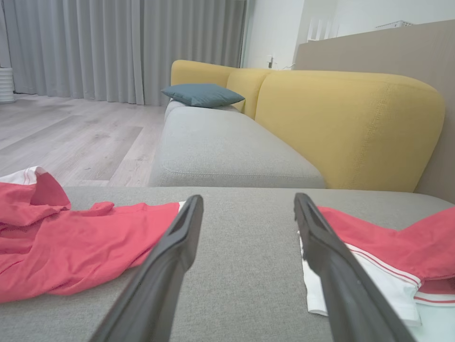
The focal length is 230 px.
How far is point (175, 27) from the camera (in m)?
3.106
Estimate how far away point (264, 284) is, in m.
0.269
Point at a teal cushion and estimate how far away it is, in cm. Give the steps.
Position in the image: (202, 95)
Endpoints: (162, 92), (245, 98)
Span in the image = √((245 − 162)² + (98 − 92)²) = 83 px
Physical span ≈ 64.4 cm
Depth = focal length × physical span ÷ span in the image = 230 × 64.4 ÷ 83 = 178.5 cm
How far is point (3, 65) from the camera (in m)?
2.617
